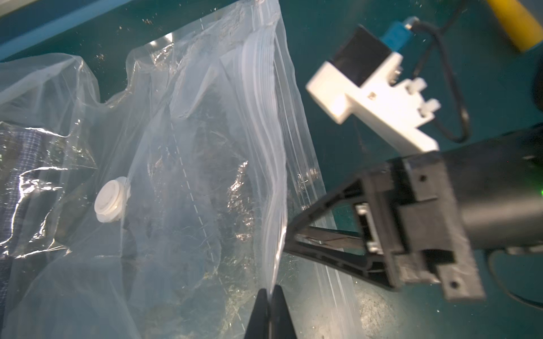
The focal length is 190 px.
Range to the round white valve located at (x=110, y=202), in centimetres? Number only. 22.1
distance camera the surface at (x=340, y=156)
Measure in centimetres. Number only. 24.8
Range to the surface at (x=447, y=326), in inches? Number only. 8.3
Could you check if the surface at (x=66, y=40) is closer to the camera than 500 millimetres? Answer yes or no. yes
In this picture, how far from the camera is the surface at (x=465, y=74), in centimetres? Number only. 27.6
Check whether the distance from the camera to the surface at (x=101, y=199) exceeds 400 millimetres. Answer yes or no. no
